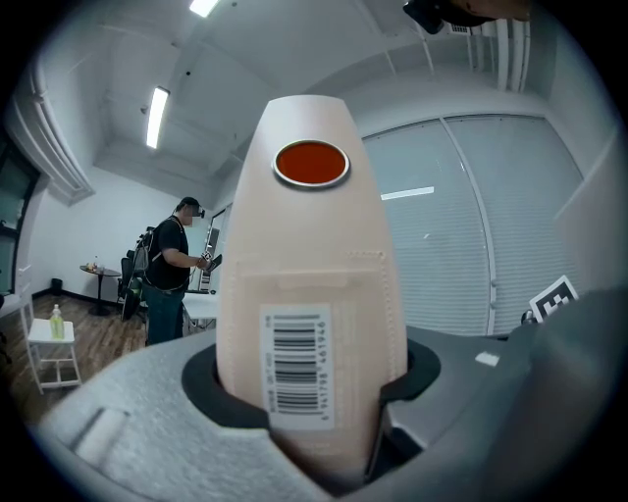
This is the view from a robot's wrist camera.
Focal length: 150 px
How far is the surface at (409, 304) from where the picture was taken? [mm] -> 673 mm
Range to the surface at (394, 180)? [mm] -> 874 mm
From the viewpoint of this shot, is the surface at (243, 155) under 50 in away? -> no
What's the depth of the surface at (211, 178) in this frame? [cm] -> 329.7 cm
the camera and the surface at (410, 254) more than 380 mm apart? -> yes
